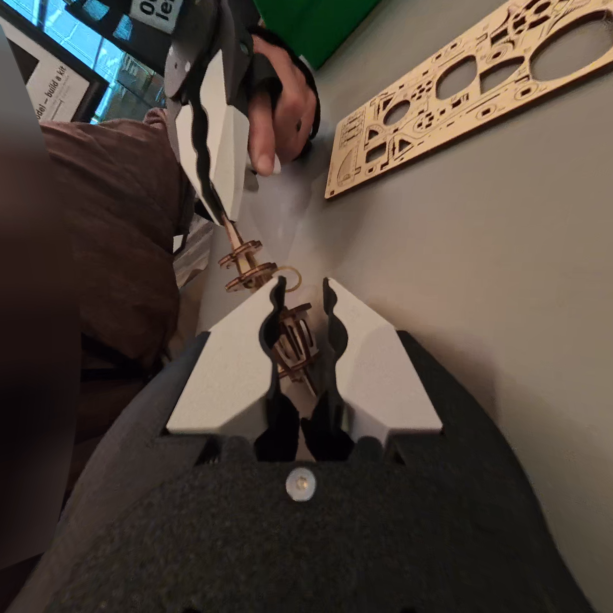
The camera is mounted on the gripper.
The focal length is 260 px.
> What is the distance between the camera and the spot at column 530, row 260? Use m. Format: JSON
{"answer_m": 0.114}
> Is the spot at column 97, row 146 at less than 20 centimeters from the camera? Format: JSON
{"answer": false}
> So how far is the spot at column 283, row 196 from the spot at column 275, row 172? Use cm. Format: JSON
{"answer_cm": 8.7}
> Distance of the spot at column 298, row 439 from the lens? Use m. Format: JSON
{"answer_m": 0.167}
